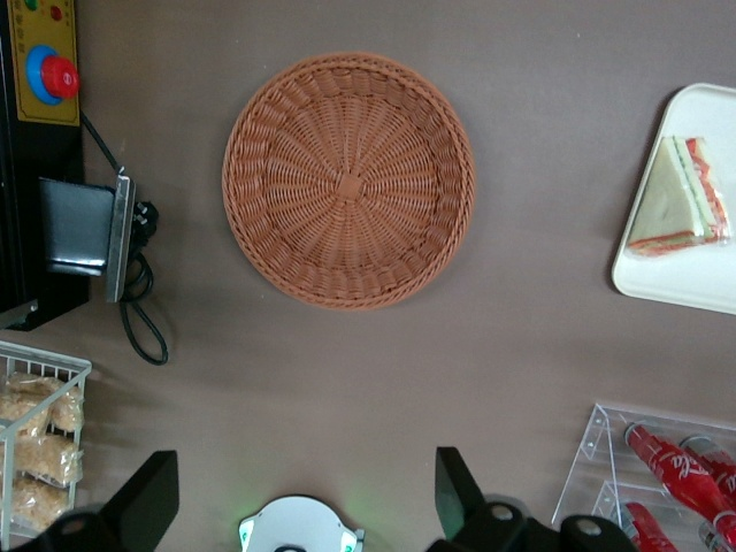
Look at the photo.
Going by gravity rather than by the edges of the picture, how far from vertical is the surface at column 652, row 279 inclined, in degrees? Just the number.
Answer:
89
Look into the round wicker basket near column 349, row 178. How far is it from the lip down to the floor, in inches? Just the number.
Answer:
1.7
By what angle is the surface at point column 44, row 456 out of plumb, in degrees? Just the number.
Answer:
77
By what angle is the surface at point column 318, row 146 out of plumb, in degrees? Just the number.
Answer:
88
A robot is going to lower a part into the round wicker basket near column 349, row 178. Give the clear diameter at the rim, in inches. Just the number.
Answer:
10.9
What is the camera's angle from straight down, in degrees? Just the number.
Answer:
15
